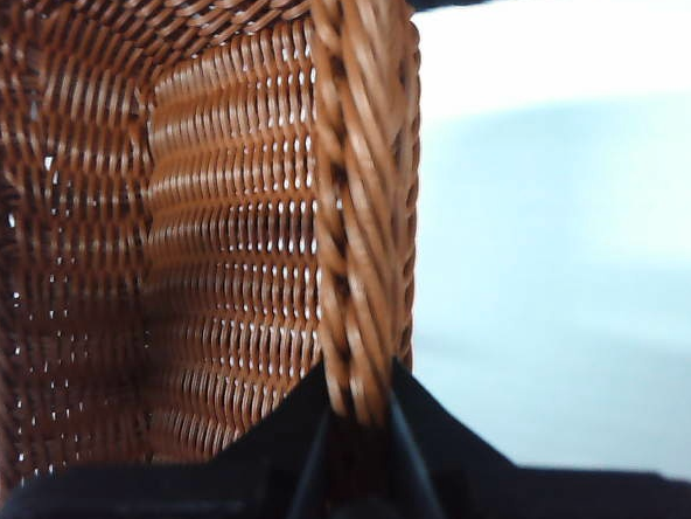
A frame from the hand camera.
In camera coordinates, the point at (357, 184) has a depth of 10.3 cm.
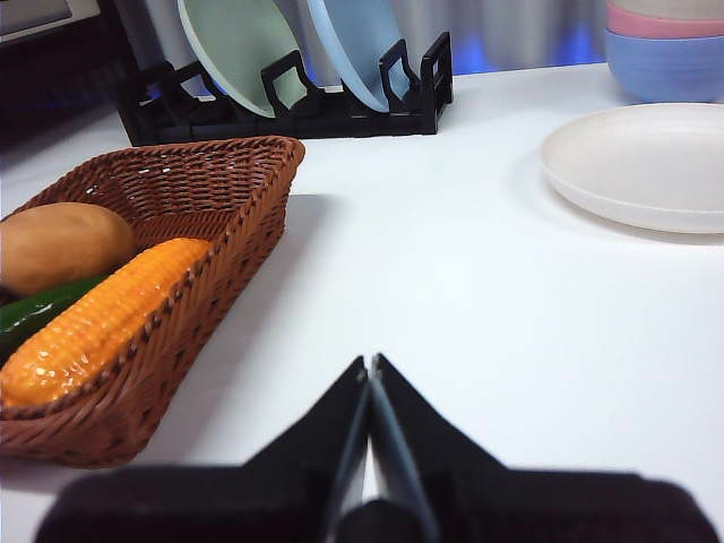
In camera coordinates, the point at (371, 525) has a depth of 11.4 cm.
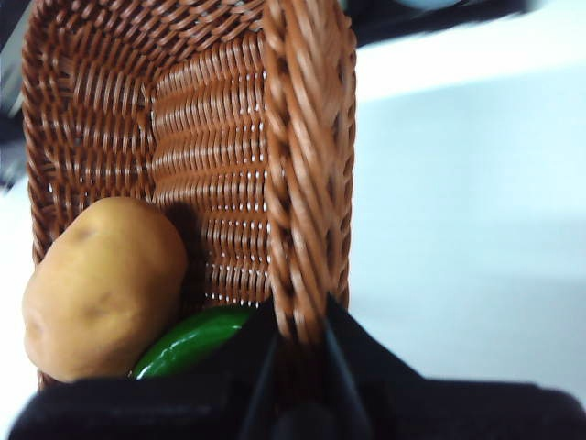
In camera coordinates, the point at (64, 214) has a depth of 22.5 cm.
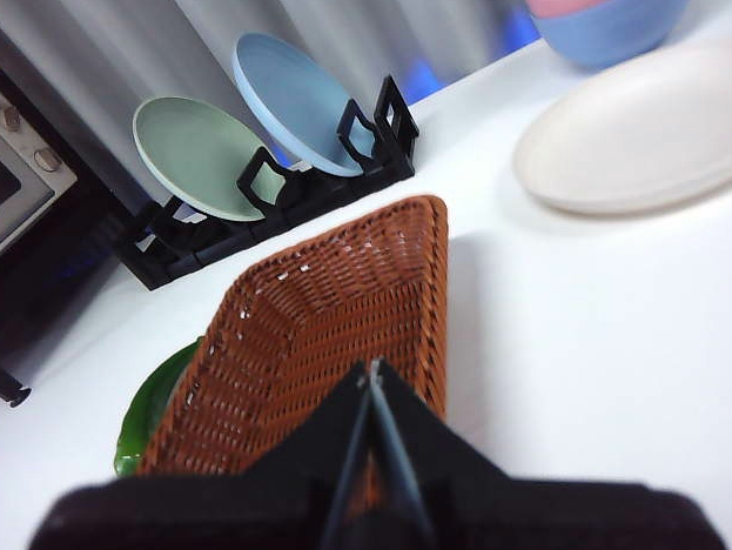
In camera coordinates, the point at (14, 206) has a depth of 77.0 cm.
